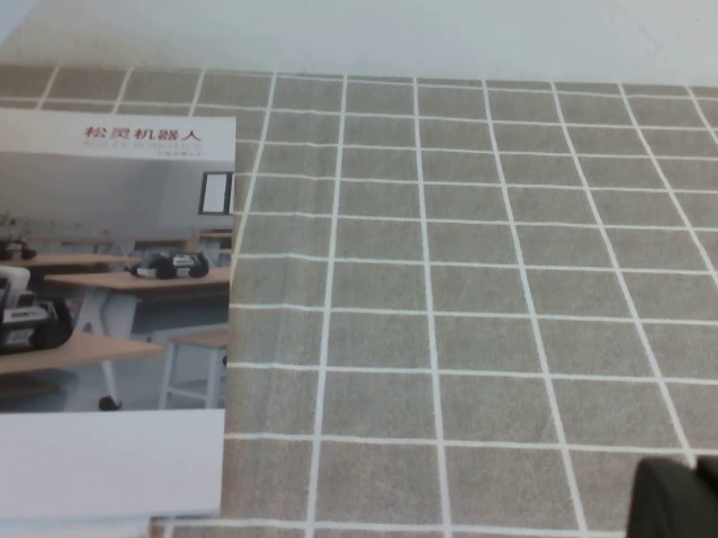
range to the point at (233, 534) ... 27.4 centimeters
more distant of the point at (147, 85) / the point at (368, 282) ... The point at (147, 85)
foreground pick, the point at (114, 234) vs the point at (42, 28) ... The point at (114, 234)
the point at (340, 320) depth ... 36.4 centimeters
